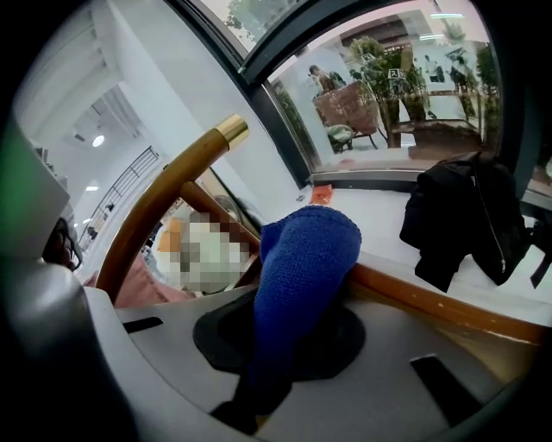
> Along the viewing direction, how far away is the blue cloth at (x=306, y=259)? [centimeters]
I'd say 5.7 centimeters.
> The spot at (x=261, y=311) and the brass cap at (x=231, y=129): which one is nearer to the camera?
Pretty sure it's the spot at (x=261, y=311).
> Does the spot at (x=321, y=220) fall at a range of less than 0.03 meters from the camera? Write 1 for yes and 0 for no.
0
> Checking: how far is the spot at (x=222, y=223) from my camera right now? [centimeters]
12.5 centimeters or so.
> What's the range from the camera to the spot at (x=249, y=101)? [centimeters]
The camera is 44.9 centimeters from the spot at (x=249, y=101).
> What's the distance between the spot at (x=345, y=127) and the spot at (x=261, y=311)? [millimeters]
That's roughly 1394 millimeters.
